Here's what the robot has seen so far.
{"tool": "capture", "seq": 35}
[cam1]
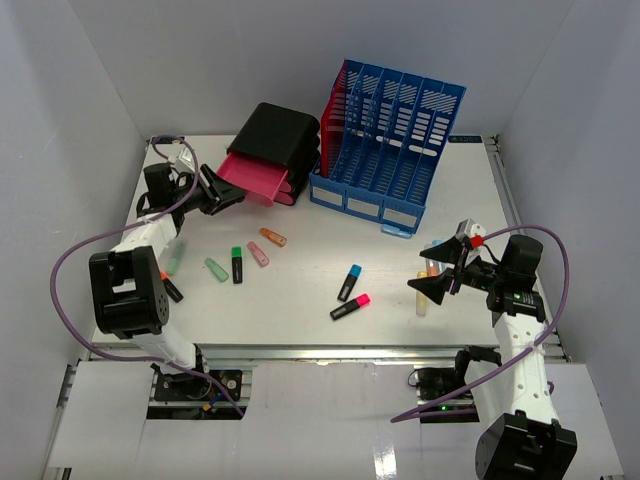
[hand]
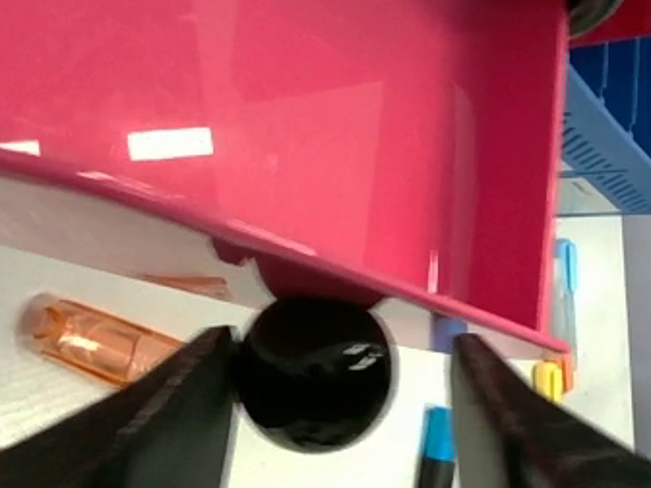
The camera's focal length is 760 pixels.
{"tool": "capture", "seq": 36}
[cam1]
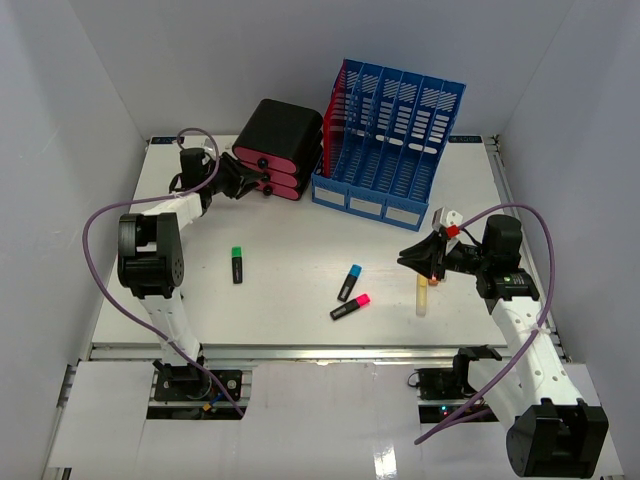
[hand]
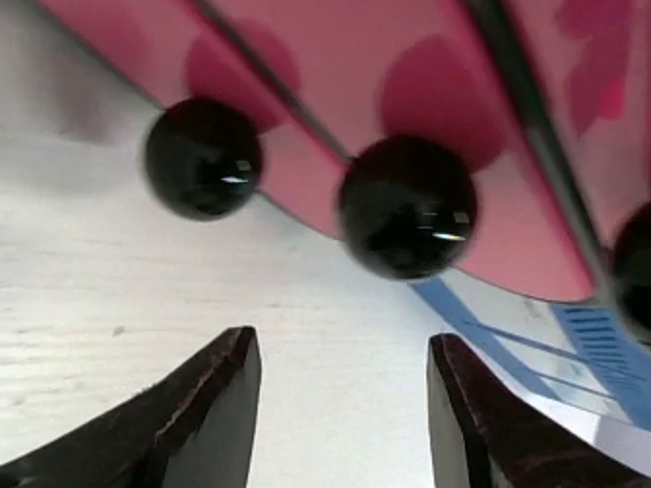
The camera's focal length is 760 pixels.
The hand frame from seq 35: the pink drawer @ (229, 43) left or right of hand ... left
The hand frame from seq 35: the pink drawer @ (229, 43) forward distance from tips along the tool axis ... 0.06 m
